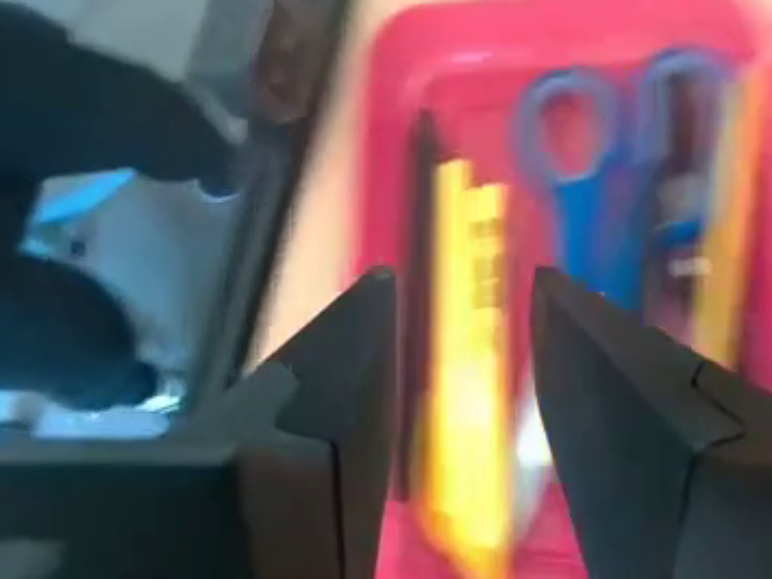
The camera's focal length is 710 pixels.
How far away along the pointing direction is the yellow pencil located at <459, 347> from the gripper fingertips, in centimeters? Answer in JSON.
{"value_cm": 10.9}

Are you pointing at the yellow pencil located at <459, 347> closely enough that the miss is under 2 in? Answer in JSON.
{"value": false}

